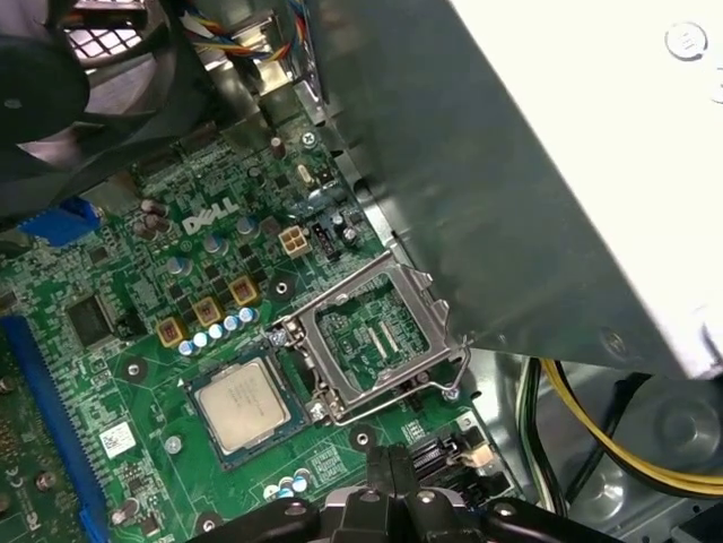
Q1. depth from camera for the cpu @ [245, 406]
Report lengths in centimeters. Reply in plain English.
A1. 18.9 cm, roughly.

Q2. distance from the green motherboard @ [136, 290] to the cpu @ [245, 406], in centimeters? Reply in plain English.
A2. About 7.3 cm apart.

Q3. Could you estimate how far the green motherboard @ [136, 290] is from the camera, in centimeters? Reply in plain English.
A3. I'd estimate 20.1 cm.

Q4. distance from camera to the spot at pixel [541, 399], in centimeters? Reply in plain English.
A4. 20.3 cm from the camera.

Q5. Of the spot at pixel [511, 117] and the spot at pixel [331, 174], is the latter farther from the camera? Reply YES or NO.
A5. YES

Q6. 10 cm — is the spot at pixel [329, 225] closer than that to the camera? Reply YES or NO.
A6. NO

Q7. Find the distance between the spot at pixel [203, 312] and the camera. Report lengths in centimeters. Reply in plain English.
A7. Roughly 19.2 cm from the viewpoint.

